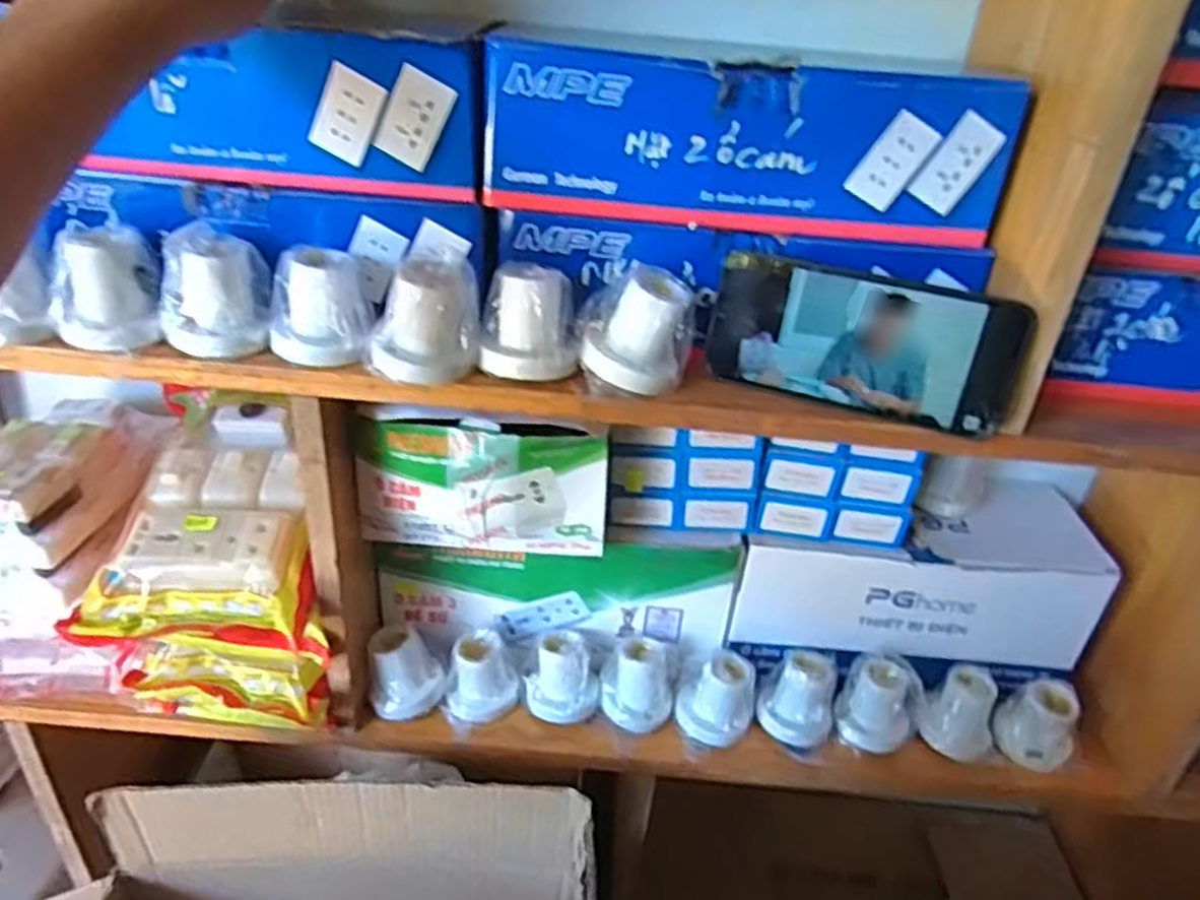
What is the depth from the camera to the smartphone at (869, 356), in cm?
44.9
